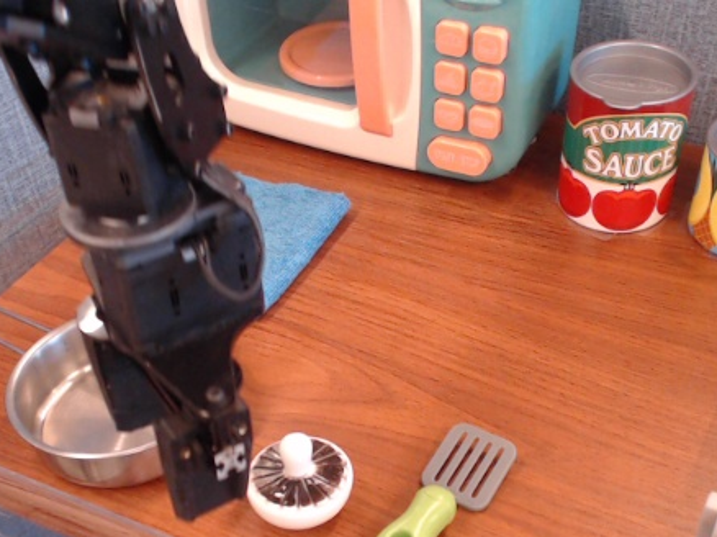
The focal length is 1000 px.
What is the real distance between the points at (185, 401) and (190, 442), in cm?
1.3
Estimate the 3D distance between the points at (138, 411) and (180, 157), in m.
0.130
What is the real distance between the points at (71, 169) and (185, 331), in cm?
6.3
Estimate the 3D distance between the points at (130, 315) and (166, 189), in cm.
4.1
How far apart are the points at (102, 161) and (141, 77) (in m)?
0.027
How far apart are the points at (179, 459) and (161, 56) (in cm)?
12.2
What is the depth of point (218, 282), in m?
0.316
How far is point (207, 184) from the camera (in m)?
0.307
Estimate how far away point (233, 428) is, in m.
0.314
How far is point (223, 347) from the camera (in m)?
0.315
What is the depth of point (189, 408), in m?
0.310
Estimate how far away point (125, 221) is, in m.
0.287
